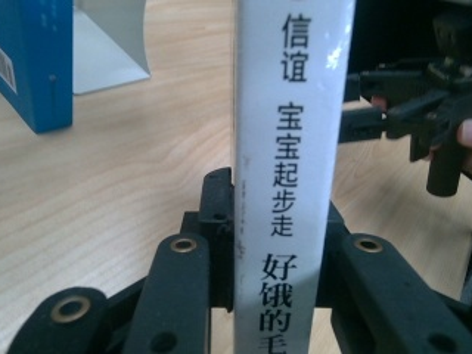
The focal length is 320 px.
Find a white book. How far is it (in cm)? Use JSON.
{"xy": [292, 33], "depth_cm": 5.3}
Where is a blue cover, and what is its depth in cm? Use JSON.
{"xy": [16, 30], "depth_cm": 18.0}
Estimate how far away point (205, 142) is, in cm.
29.7
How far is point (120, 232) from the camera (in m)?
0.208
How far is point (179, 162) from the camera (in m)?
0.267
